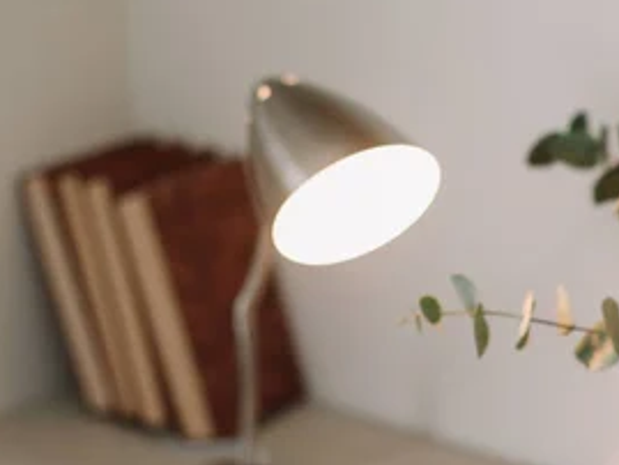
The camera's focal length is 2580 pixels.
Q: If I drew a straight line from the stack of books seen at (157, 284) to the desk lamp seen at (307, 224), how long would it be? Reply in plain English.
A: Around 0.28 m.
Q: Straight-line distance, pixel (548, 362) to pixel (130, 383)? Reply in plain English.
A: Approximately 0.28 m.
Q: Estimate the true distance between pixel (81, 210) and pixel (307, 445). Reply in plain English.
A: Straight line: 0.21 m.
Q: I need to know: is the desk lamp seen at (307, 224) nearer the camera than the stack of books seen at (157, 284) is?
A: Yep.
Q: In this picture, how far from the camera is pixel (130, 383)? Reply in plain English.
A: About 1.70 m from the camera.
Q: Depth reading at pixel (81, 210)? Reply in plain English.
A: Roughly 1.65 m from the viewpoint.
